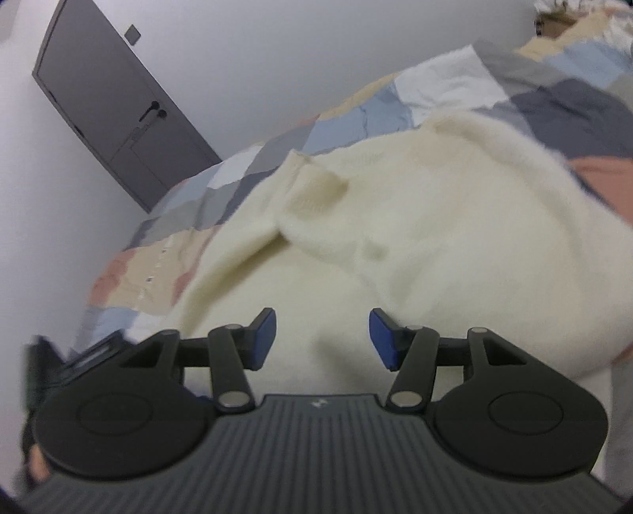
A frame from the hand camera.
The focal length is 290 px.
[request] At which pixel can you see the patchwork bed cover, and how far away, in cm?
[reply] <455, 86>, 41 centimeters
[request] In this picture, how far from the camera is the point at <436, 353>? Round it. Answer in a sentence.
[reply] Measured from the camera, the point at <436, 353> is 8 centimeters away.
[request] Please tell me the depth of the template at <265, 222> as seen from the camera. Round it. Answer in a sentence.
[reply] I can't see the template here.
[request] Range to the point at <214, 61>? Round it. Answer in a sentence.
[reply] The range from the camera to the point at <214, 61> is 103 centimeters.
